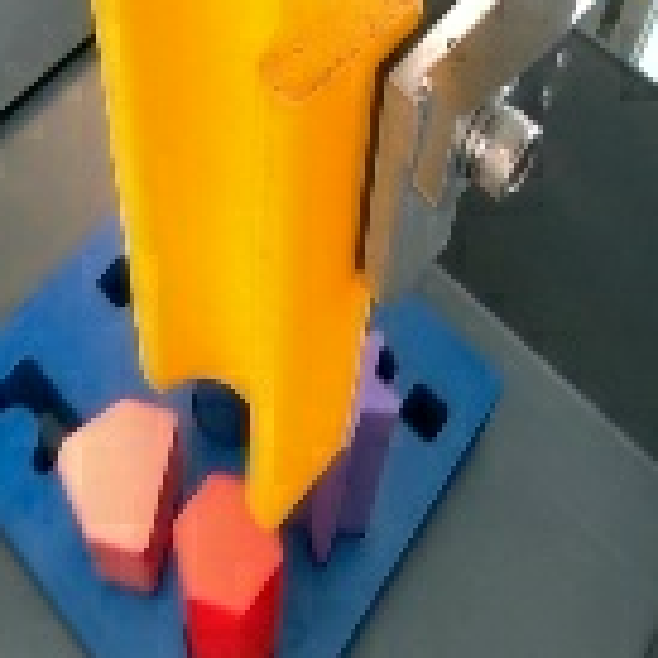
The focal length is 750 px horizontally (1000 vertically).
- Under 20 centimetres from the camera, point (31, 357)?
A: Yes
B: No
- B
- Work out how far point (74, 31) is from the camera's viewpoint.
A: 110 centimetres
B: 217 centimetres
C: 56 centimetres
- C
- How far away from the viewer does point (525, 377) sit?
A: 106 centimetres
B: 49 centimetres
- B
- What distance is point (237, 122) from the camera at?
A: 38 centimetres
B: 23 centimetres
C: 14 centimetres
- C
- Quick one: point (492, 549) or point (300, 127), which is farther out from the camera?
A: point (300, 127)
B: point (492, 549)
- B
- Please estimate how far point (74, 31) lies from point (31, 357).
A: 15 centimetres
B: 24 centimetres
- B
